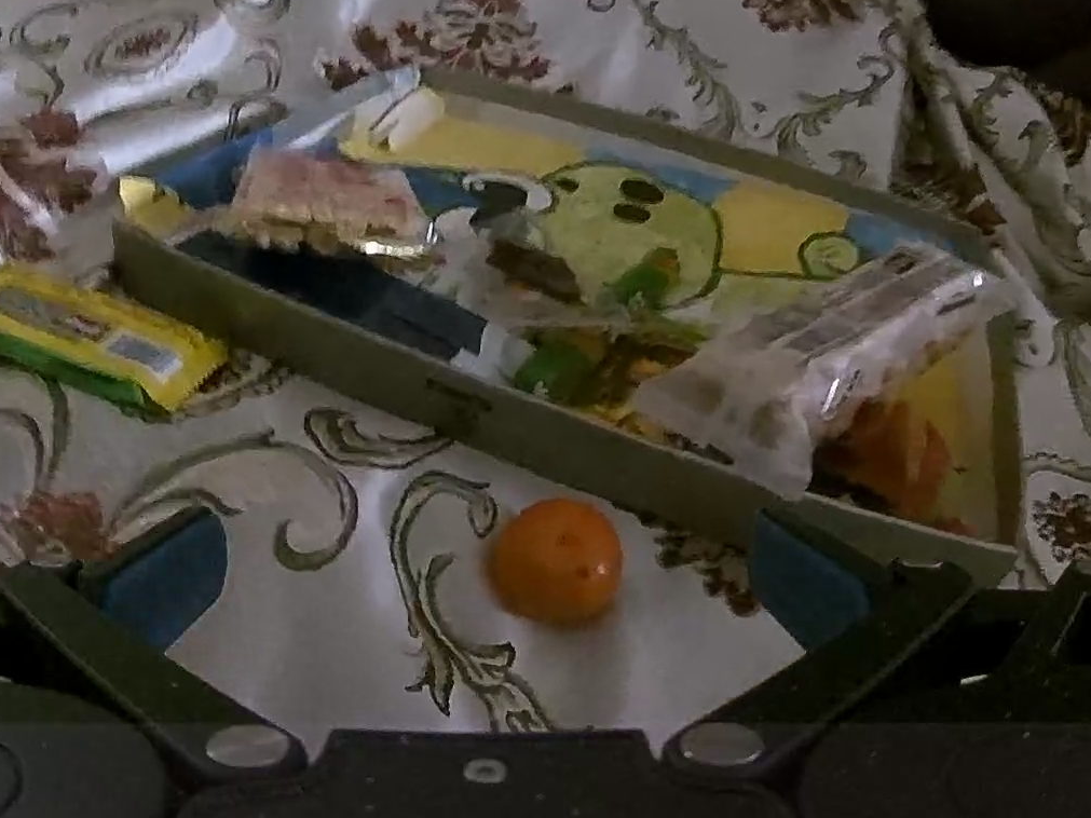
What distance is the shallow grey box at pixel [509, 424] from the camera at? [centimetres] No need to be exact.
25 cm.
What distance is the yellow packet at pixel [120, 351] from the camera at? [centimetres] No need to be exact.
26 cm.
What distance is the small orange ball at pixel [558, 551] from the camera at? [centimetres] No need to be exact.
21 cm.
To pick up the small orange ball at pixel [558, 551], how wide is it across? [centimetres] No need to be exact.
4 cm.
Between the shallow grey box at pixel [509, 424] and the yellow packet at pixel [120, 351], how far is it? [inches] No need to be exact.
5 in.
